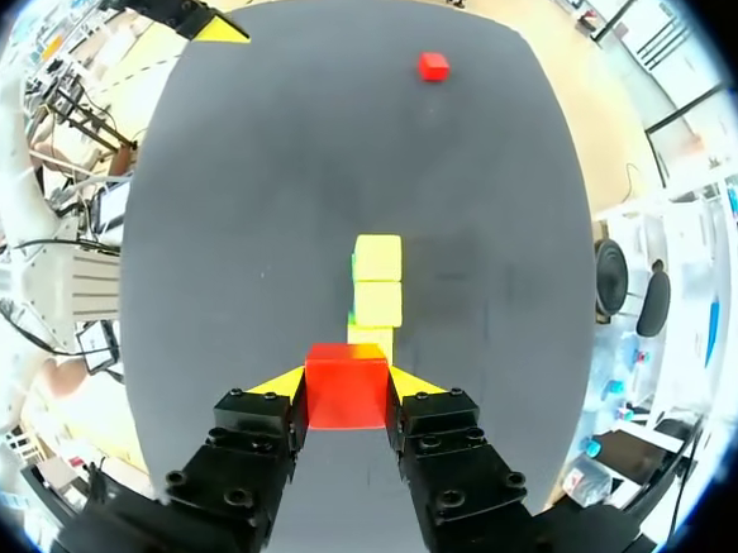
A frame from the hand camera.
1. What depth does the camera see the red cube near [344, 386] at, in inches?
~3.8 inches.
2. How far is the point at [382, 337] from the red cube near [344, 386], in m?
~0.085 metres.
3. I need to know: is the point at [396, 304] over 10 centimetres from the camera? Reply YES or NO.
YES.
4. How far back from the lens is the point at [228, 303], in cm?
~25.5 centimetres.
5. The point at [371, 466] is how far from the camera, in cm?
~25.6 centimetres.
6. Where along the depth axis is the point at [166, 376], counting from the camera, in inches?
~9.5 inches.
